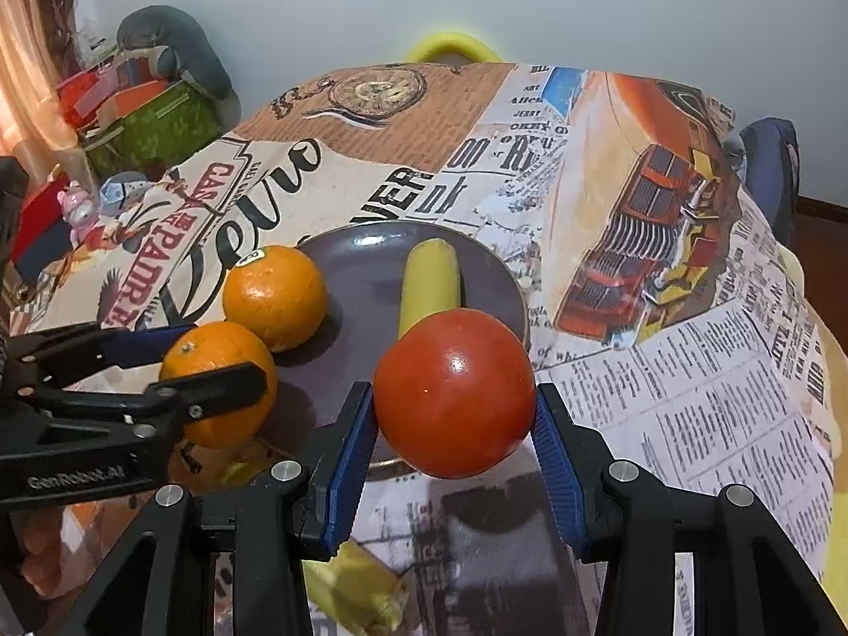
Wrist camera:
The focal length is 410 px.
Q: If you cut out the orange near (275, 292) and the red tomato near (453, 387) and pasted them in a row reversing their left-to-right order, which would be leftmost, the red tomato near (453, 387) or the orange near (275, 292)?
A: The red tomato
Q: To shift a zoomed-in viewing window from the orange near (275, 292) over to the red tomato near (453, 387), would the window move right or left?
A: Right
